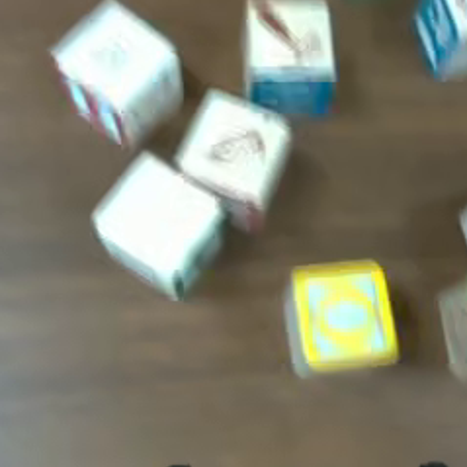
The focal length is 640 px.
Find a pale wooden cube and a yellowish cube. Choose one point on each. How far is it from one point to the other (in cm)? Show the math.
Pale wooden cube: at (120, 65), depth ≈ 21.3 cm
Yellowish cube: at (340, 325), depth ≈ 19.9 cm
Gap across the image ≈ 11.4 cm
Depth gap = 21.3 - 19.9 = 1.4 cm
Distance = √(gap across the image² + depth gap²) = √(11.4² + 1.4²) = 11.5 cm
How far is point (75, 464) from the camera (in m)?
0.206
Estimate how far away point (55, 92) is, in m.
0.239
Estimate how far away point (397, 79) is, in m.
0.261
